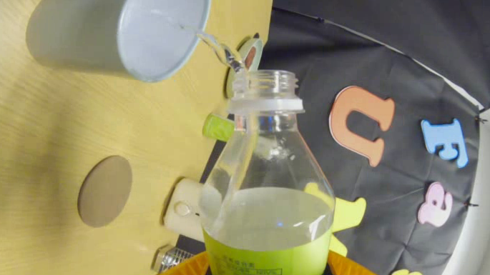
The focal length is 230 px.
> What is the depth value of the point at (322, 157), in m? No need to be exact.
Somewhere near 0.76 m.
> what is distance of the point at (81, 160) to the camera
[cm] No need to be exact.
About 19 cm.
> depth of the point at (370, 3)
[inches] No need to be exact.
The depth is 26 in.
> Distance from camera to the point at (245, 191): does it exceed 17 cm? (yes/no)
no
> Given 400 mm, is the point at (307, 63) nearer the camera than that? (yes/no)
no
